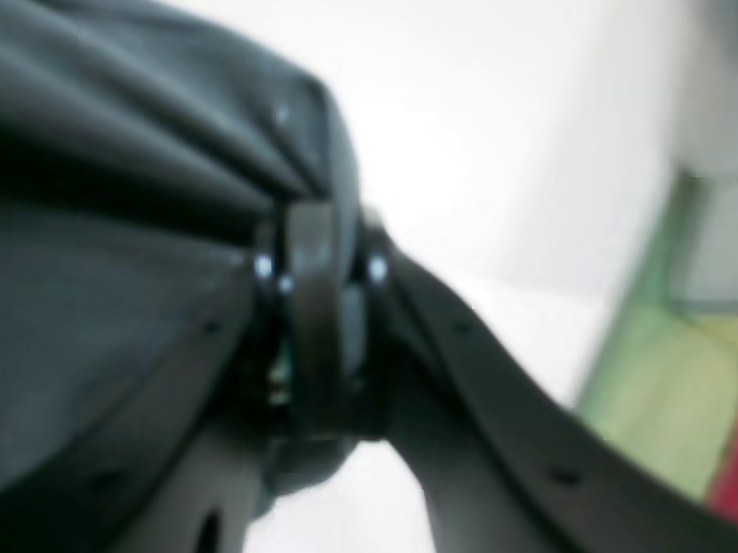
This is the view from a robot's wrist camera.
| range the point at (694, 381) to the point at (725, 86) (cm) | 24 |
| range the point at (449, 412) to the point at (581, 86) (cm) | 34 |
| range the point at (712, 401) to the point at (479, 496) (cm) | 47 |
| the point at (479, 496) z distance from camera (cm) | 7 |
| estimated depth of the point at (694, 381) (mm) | 443 |
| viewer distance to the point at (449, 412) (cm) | 8 |
